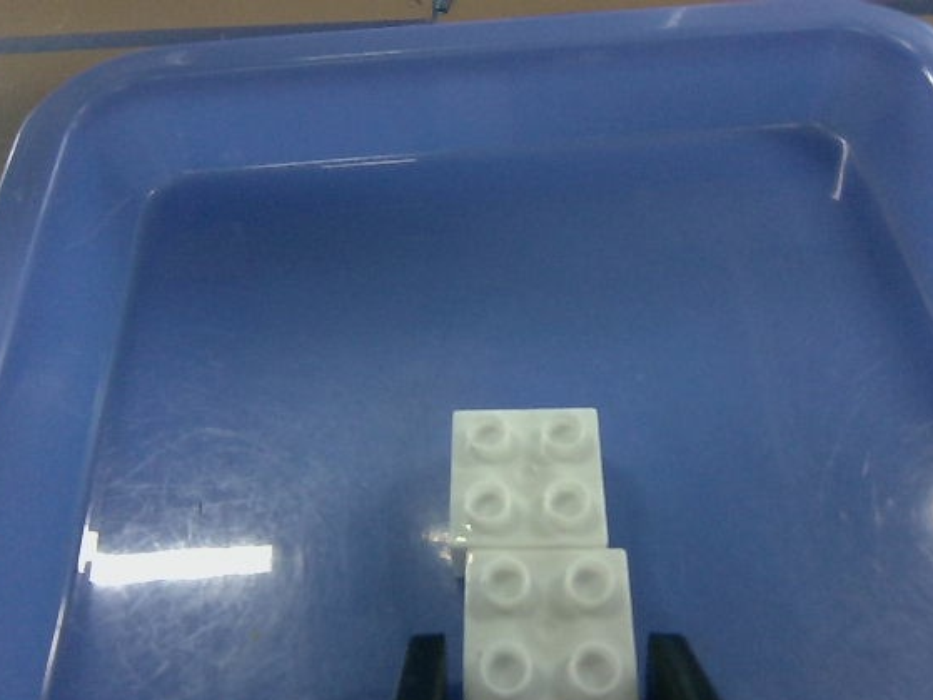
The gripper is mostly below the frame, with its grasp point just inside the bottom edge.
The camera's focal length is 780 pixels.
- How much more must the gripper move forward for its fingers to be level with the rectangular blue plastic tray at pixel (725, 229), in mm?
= 76
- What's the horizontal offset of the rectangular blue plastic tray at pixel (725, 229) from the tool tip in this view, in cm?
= right 5.6
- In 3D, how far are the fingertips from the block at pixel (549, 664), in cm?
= 1.9
